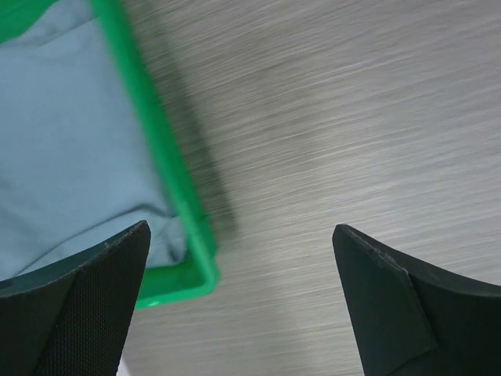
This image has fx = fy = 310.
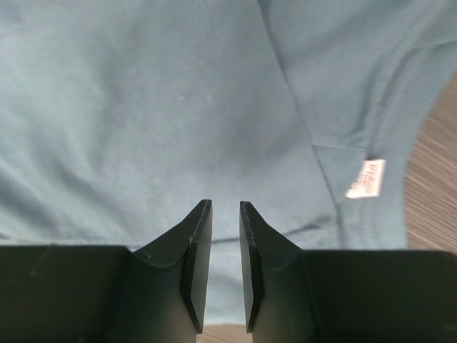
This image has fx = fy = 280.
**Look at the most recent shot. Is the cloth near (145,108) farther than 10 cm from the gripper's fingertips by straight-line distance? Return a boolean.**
False

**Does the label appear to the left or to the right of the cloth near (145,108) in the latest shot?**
Right.

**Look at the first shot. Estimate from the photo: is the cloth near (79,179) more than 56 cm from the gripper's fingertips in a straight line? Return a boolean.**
False

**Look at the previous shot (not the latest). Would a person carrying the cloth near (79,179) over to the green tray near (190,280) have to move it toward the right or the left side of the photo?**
Right.

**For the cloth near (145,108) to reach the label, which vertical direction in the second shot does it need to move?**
Down.

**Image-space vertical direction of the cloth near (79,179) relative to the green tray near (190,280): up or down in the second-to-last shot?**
Up.

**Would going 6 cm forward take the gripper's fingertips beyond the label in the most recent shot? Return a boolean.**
True

